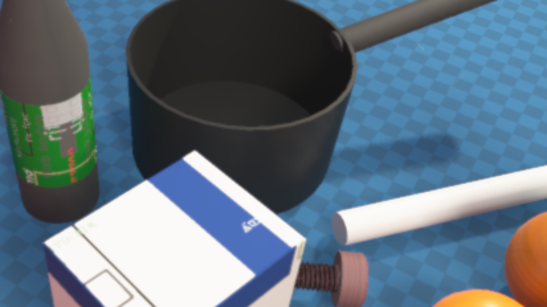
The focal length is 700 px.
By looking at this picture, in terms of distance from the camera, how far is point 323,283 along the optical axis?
47.0 cm

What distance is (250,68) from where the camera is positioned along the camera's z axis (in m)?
0.63

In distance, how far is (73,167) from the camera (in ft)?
1.54

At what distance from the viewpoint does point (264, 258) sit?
0.30m

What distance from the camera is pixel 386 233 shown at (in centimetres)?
52.2

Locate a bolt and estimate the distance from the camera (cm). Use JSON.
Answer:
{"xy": [338, 279], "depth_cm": 46.8}

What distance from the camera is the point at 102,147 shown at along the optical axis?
565mm

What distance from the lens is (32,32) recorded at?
396mm

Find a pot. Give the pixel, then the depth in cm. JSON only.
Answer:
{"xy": [265, 80], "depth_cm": 63.3}
